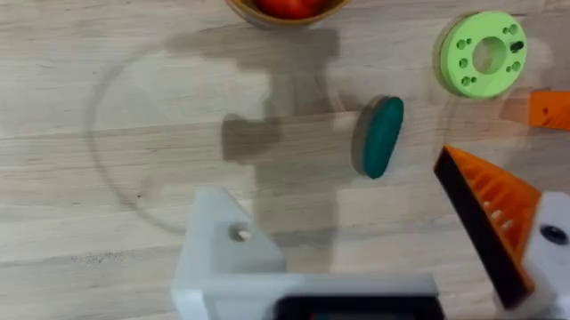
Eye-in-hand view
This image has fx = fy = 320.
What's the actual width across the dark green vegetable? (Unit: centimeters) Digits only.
3.2
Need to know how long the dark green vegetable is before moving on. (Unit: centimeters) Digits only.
8.9
